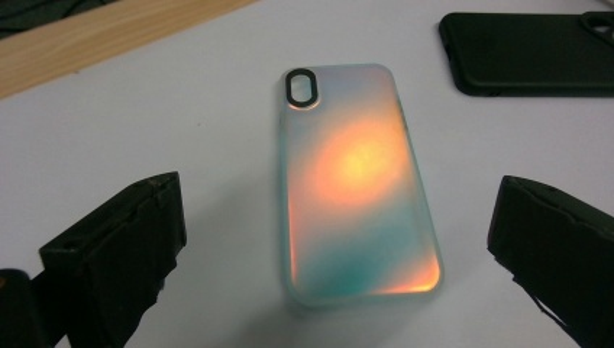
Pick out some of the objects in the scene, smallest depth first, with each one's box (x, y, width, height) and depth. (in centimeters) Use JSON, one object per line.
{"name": "iridescent phone case", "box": [281, 65, 162, 241], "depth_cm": 16.6}
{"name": "black phone case", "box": [439, 12, 175, 85], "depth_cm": 21.4}

